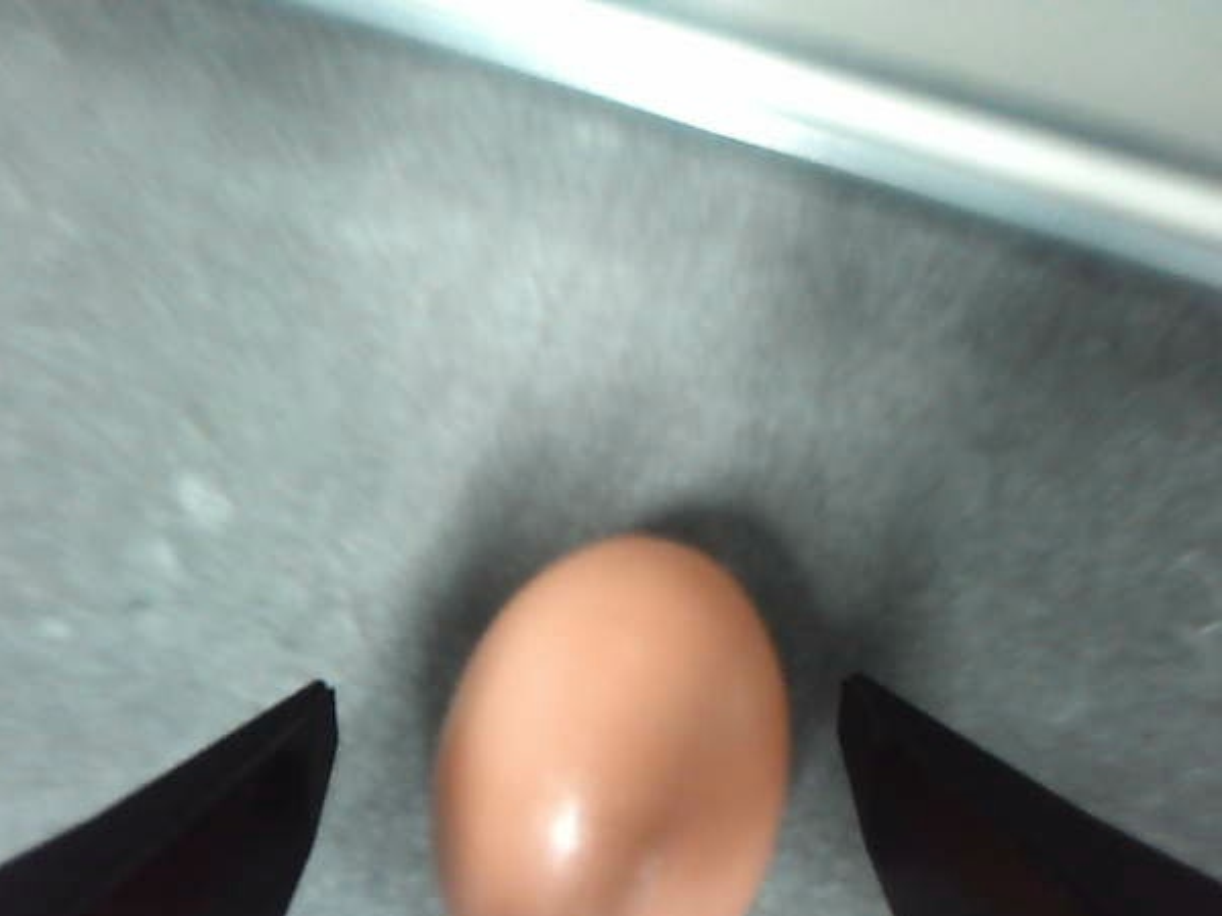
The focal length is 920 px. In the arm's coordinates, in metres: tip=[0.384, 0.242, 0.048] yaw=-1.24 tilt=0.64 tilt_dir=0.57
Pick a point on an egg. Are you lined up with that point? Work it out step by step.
Egg: at (615, 757)
Spot straight below the gripper: (592, 707)
Offset right in the picture: about 0.006 m
Offset up in the picture: about -0.005 m
Picture right, in the arm's axes = (cos(yaw), sin(yaw)) = (cos(-1.24), sin(-1.24)) = (0.325, -0.946)
Picture up, in the arm's axes = (-sin(yaw), cos(yaw)) = (0.946, 0.325)
Move = offset right * picture right + offset up * picture up = 0.006 * (0.325, -0.946) + (-0.005) * (0.946, 0.325) = (-0.003, -0.007) m
Goal = tip + move = (0.384, 0.242) + (-0.003, -0.007) = (0.381, 0.235) m
Length of the move = sqrt((-0.003)^2 + (-0.007)^2) = 0.008 m
Lined up (within 0.02 m)? 0.008 < 0.02, so yes
